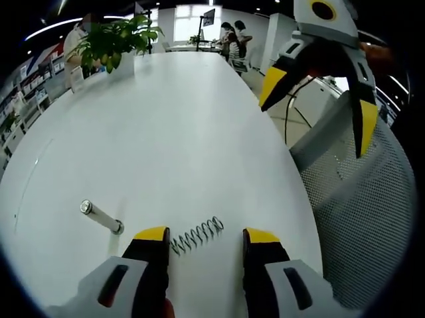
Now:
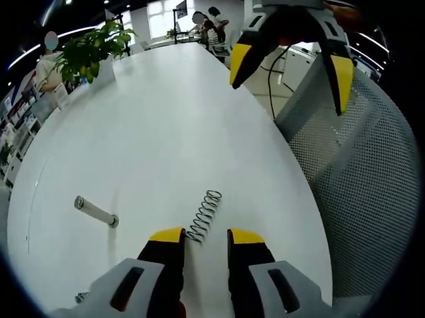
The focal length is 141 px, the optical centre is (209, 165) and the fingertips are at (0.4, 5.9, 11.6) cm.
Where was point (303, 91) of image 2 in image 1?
[324, 126]
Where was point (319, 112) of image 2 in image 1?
[334, 147]
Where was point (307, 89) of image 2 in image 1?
[328, 123]
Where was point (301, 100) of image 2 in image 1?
[320, 133]
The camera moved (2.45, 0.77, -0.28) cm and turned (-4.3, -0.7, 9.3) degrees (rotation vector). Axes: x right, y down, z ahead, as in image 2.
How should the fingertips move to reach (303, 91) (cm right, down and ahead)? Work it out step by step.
Match in image 1: (324, 126)
Lens distortion: too large to triangulate
Depth ≈ 15.8 cm
Right of the camera ≈ 14.6 cm
Down from the camera ≈ -11.4 cm
Offset = (right, down, depth) - fingertips = (14.6, -11.4, 15.8) - (0.4, 5.9, 11.6) = (14.2, -17.3, 4.2) cm
Between the fingers? no
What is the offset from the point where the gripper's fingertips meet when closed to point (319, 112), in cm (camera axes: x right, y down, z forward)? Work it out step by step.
Match in image 1: (334, 147)
Lens distortion: too large to triangulate
Depth ≈ 15.3 cm
Right of the camera ≈ 16.8 cm
Down from the camera ≈ -8.0 cm
Offset = (right, down, depth) - fingertips = (16.8, -8.0, 15.3) - (0.4, 5.9, 11.6) = (16.4, -13.9, 3.7) cm
Between the fingers? no
